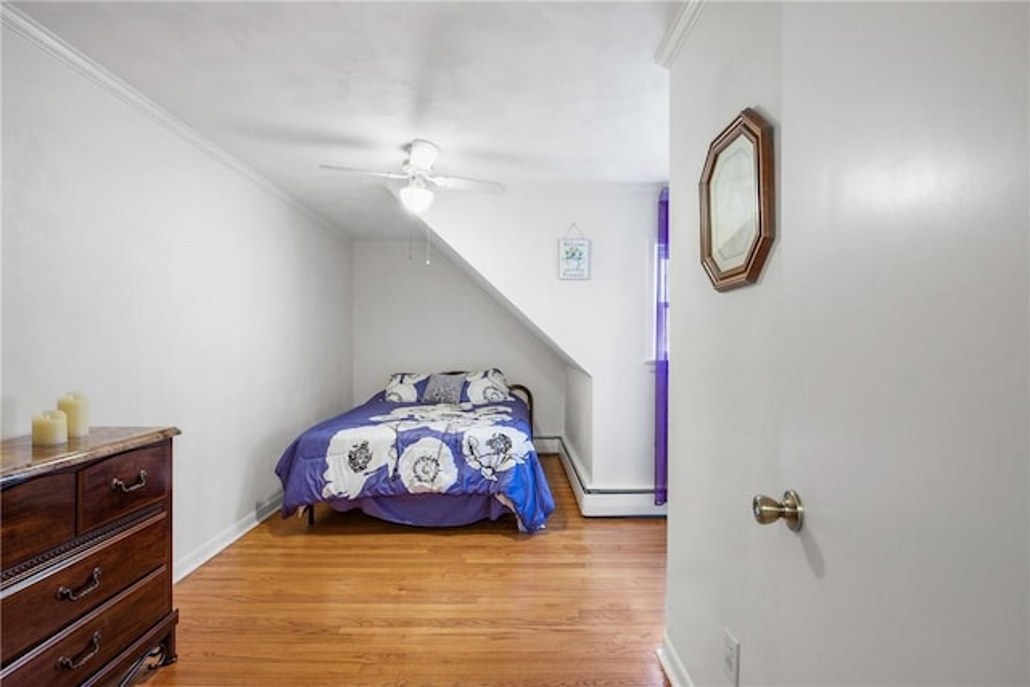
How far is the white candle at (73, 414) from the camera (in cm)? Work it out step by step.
Opposite edges: (69, 392), (81, 437)
Real size ~ 15.5 cm
Size in the image = sqrt((81 - 69)**2 + (437 - 392)**2) = 47 px
Focal length ~ 480 px
Depth = focal length * real size / size in the image = 480 * 15.5 / 47 = 158.3 cm
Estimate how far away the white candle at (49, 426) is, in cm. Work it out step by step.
Opposite edges: (50, 410), (50, 446)
Real size ~ 11.2 cm
Size in the image = 446 - 410 = 36 px
Depth = focal length * real size / size in the image = 480 * 11.2 / 36 = 149.3 cm
